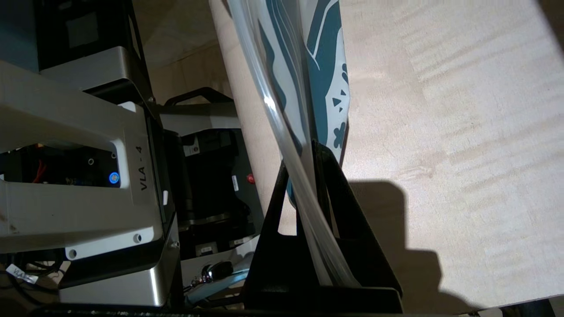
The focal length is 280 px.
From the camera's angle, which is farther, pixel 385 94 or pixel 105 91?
pixel 105 91

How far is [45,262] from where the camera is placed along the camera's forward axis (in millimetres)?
403

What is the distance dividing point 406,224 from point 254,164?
113mm

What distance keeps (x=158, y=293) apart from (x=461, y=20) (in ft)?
1.353

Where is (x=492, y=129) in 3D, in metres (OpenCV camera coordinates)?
(0.128, -0.018, 0.175)

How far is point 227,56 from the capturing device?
0.233 m

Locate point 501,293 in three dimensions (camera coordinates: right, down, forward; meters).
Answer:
(0.125, 0.078, 0.163)

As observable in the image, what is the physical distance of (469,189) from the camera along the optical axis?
0.174m

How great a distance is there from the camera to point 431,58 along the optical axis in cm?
18.8

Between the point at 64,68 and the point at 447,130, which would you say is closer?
the point at 447,130

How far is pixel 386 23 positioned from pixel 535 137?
0.385ft

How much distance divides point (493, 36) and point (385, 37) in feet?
0.218

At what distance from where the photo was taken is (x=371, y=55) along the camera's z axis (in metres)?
0.197

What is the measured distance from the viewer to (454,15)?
7.44 inches

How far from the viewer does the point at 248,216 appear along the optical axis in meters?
0.779

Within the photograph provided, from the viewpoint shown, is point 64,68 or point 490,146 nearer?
point 490,146

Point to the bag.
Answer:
[308,88]

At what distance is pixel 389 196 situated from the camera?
0.183m
